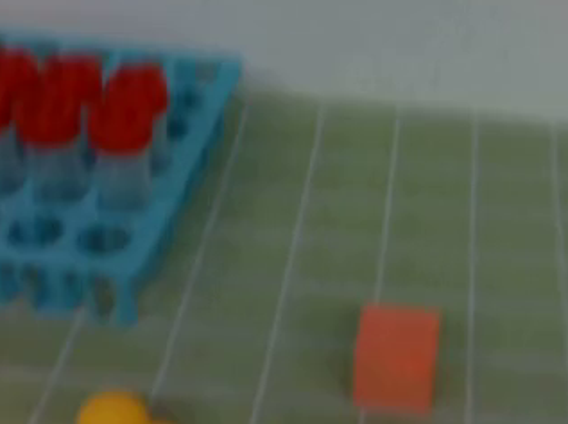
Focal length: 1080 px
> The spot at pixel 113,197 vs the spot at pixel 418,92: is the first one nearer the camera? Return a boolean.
true
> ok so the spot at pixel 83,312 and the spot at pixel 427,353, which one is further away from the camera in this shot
spot at pixel 83,312
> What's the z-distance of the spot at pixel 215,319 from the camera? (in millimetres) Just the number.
553
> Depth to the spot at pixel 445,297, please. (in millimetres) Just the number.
563
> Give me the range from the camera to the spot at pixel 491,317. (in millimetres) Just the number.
552
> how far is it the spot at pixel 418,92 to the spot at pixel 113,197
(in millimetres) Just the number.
236
